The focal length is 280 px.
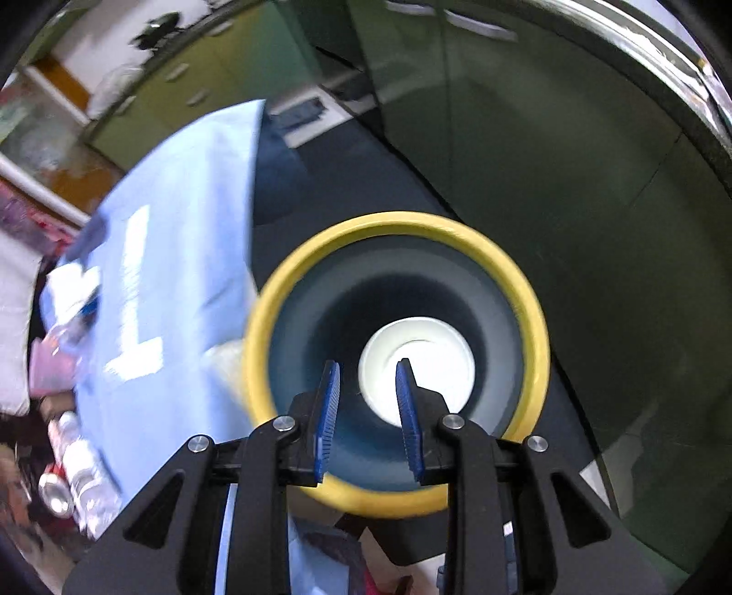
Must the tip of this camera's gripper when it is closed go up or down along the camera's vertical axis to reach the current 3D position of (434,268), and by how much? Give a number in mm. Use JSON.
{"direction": "up", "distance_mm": 64}

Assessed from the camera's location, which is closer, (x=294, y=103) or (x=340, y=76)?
(x=340, y=76)

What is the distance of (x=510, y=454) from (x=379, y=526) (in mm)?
896

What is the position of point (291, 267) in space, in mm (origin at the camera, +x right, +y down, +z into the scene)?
(-59, -29, 227)

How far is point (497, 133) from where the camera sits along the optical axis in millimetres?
400

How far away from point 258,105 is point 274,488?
1.329ft

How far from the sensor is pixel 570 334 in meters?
0.53

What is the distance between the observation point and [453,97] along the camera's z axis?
1.437 feet

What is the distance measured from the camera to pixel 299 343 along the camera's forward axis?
9.62 inches

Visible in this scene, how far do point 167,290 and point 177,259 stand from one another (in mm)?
29

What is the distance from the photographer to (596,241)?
31.7cm

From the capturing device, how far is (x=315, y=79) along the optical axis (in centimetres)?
129.8

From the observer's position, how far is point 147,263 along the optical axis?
8.77 inches

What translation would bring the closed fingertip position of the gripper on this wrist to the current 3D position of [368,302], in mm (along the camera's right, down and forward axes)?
(3, -36, 123)

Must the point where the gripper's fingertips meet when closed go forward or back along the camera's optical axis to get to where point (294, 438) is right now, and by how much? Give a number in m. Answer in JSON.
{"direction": "back", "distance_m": 0.056}

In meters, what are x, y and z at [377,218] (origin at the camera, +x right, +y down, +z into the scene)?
(0.011, -0.068, 0.221)

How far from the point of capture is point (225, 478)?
63mm

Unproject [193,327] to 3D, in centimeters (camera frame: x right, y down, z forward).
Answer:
(-12.8, 1.9, 18.4)

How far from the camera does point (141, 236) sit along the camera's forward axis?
240mm

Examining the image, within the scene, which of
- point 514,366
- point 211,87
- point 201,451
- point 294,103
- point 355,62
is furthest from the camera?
point 294,103

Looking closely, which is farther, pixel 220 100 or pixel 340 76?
pixel 220 100

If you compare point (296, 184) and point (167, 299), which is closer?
point (167, 299)

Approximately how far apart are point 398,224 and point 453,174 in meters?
0.60

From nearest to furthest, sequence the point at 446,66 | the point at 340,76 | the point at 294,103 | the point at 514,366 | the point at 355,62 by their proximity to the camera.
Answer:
the point at 514,366
the point at 446,66
the point at 355,62
the point at 340,76
the point at 294,103

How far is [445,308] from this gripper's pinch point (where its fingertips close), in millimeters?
127

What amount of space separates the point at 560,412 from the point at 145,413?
3.171 feet

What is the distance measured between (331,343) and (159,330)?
15.7 cm
